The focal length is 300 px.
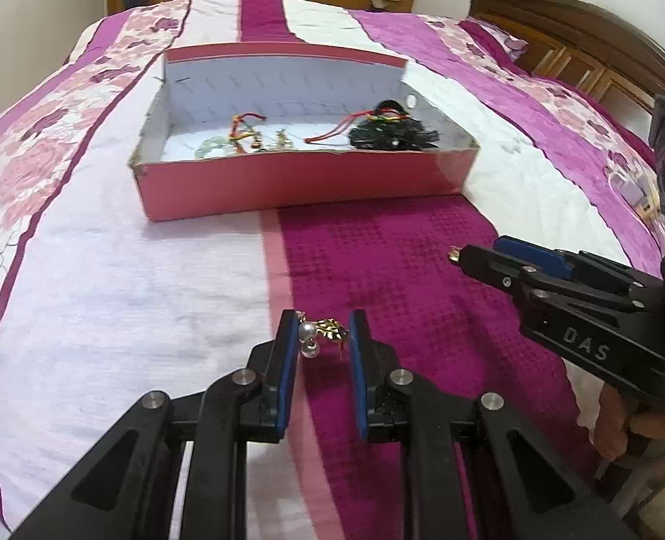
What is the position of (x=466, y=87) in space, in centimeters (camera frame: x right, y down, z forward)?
(31.8, -41.5, 54.4)

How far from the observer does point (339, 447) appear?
0.397ft

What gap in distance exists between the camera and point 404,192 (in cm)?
22.7

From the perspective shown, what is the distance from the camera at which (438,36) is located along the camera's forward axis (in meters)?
0.97

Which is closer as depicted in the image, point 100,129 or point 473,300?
point 473,300

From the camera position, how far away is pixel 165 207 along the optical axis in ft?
0.55

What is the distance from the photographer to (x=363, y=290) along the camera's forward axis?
0.17 m

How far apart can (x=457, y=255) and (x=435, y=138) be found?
0.348 ft

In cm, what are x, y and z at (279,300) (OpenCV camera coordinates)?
(-2.8, 1.6, 15.8)

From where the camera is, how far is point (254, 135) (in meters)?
0.25

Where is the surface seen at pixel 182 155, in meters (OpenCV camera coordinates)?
(-0.131, -0.098, 0.223)

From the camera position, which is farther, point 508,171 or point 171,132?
point 508,171

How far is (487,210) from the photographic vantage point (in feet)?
0.80

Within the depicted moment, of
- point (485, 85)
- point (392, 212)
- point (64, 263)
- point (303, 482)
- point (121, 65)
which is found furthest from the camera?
point (485, 85)

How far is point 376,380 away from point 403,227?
0.15 meters

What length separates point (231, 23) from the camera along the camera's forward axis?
0.71 meters

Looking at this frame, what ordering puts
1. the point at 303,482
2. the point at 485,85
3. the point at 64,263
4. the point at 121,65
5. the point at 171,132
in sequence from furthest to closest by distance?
the point at 485,85 → the point at 121,65 → the point at 171,132 → the point at 64,263 → the point at 303,482

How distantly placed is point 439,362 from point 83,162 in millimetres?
345

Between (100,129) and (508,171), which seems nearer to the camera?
(100,129)

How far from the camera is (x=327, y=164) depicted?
18.0 centimetres

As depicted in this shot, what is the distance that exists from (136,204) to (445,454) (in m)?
0.23

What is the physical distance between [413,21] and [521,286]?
4.777 feet

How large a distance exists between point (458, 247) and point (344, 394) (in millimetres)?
134
